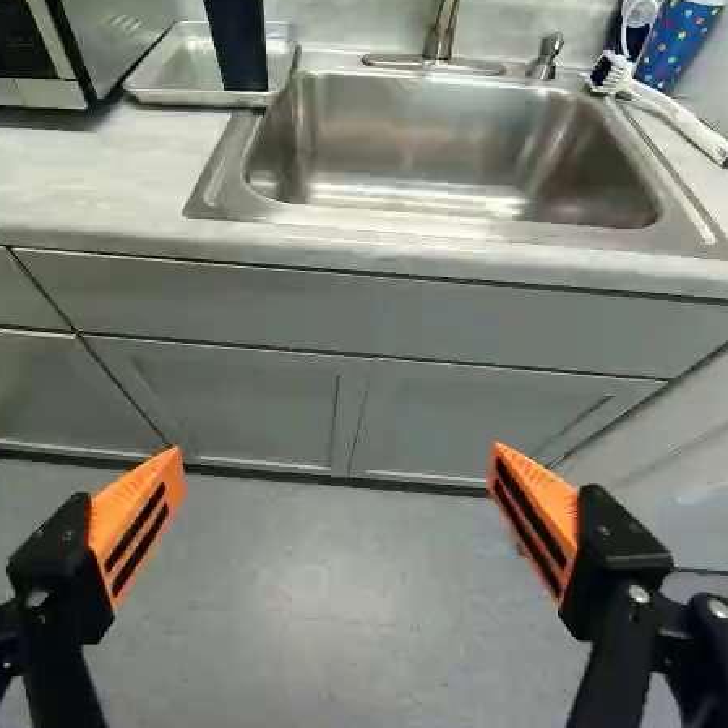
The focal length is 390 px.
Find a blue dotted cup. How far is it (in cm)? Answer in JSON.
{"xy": [680, 39], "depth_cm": 56.9}
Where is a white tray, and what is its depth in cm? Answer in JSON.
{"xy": [159, 70], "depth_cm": 60.1}
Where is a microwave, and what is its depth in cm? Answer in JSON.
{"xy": [44, 28], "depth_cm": 41.9}
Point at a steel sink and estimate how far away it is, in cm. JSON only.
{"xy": [448, 141], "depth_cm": 74.0}
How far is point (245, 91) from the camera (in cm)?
58.2
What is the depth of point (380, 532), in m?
1.037
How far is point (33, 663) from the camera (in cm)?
8.9
